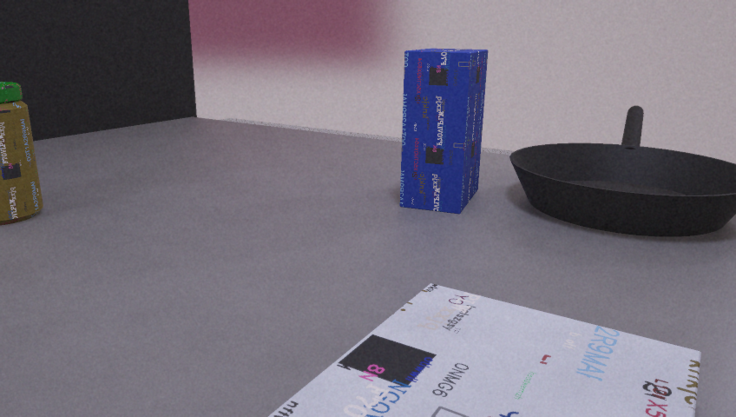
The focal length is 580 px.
Quick one: depth of the surface at (113, 272) (inches)? Answer: 16.9 inches
Quick one: depth of the pan @ (629, 176) (inches)? Answer: 27.2 inches
Quick one: depth of the box @ (442, 128) (inches)? Answer: 22.0 inches
Quick one: depth of the surface at (615, 318) (inches)? Answer: 14.6 inches
Quick one: depth of the surface at (397, 319) (inches)? Answer: 11.9 inches
Quick one: depth of the surface at (630, 331) (inches)? Answer: 14.0 inches
Please report the distance between the lens and the surface at (227, 225). Give it in inches. Answer: 21.0 inches
